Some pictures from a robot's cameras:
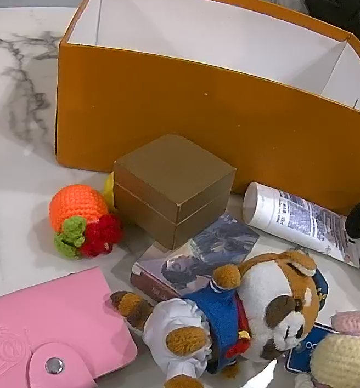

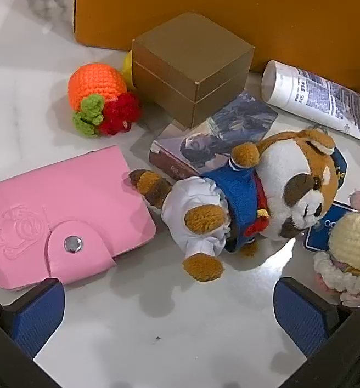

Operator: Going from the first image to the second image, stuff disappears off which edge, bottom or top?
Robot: top
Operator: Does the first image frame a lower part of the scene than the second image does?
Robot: no
